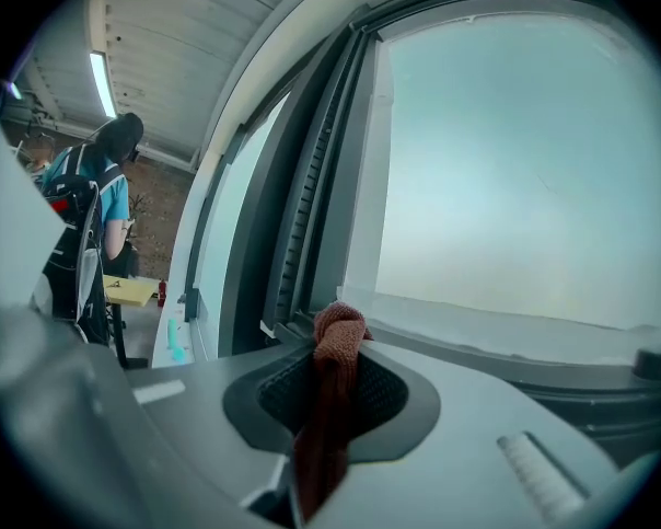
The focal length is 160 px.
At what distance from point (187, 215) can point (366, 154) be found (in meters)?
2.900

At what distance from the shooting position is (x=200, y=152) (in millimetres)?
2247

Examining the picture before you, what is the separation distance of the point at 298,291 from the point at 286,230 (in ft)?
0.225

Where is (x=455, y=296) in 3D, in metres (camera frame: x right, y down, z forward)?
(0.115, 0.030, 0.128)

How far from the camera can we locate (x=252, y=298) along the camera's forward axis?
18.1cm

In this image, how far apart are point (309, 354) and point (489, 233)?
17.7cm

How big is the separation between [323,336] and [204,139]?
11.182 ft

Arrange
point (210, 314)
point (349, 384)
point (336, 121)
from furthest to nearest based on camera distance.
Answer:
point (210, 314) → point (336, 121) → point (349, 384)

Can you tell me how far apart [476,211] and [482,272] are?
5.9 cm

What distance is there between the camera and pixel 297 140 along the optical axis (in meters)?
0.191

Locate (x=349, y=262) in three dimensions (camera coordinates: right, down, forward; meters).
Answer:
(0.025, -0.003, 0.218)

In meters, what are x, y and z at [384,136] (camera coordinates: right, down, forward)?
(0.082, -0.198, 0.207)

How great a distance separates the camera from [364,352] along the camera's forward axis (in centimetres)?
7.7

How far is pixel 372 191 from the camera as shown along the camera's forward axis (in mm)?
210

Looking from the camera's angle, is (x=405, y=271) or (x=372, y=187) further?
(x=372, y=187)

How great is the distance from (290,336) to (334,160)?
8.33 inches

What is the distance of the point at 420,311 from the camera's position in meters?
0.148

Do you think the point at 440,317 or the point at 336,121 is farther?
the point at 336,121

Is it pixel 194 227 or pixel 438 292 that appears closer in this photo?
pixel 438 292

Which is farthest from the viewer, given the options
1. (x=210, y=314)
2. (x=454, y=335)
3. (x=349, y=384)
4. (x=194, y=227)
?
(x=194, y=227)

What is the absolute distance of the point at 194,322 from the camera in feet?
4.256

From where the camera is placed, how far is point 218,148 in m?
1.935

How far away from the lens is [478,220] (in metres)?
0.120
